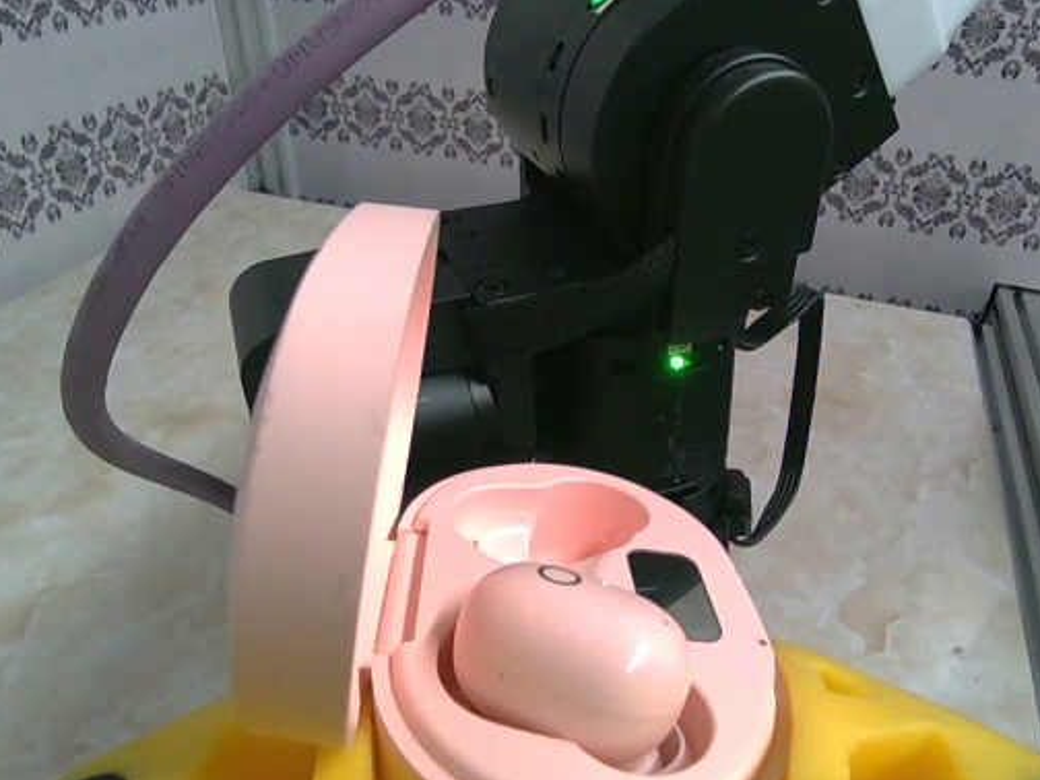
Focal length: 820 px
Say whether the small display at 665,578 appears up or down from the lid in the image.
down
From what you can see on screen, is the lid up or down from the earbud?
up
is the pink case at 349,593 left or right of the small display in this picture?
left
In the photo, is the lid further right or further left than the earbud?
left
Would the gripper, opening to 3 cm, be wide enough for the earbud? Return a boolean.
true
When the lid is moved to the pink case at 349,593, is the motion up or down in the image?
down
